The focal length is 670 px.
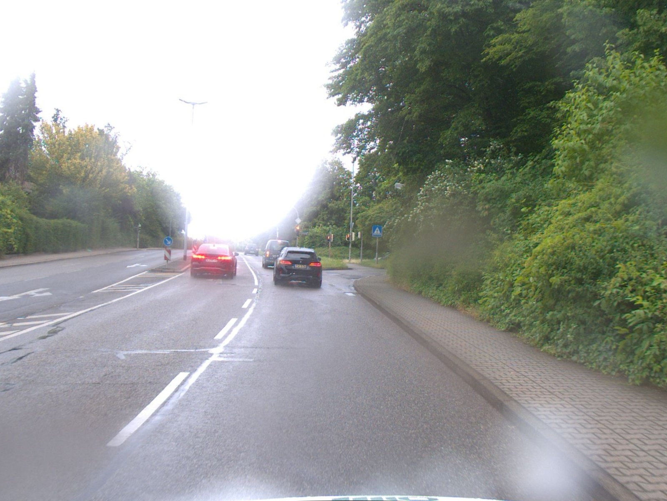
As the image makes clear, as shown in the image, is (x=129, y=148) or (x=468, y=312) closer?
(x=468, y=312)

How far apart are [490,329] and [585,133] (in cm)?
371

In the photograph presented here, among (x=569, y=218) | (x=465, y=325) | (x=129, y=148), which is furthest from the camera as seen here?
(x=129, y=148)

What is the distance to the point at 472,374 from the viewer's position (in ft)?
25.6

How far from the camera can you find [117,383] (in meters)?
7.41

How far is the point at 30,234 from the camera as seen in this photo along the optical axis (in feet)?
134

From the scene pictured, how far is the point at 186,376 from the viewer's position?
26.3 ft

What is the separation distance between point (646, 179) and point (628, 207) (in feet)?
2.01

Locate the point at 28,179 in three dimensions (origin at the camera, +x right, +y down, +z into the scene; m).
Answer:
(-27.18, -6.00, 60.59)

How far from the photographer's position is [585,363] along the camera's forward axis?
27.9 feet

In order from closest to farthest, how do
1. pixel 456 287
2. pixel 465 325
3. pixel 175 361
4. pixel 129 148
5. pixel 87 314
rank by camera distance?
pixel 175 361
pixel 465 325
pixel 87 314
pixel 456 287
pixel 129 148

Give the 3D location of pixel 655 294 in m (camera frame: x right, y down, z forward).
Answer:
(3.54, 0.46, 7.32)

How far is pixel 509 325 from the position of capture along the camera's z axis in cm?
1191

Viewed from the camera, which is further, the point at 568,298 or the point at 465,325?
the point at 465,325

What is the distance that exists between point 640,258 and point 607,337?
114 cm

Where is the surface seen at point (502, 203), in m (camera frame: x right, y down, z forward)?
(4.91, -1.30, 19.47)

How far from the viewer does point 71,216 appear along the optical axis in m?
58.1

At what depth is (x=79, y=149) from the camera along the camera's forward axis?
6144 centimetres

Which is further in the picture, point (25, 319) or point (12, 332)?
point (25, 319)

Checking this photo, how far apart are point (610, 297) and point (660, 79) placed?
5502 mm

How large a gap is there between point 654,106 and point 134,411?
10042 mm

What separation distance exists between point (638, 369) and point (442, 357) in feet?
9.11

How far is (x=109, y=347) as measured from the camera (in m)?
10.2
